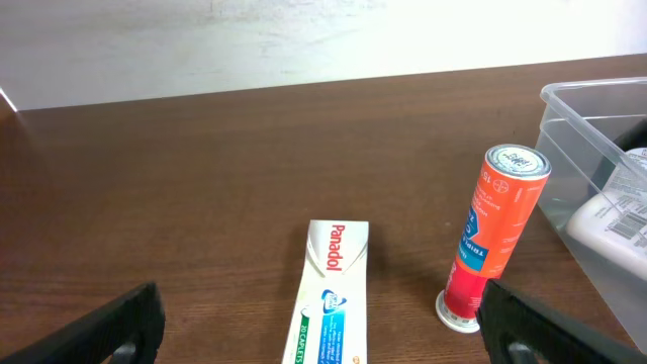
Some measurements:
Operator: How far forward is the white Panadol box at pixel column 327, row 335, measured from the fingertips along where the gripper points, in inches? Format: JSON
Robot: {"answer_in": 2.8}
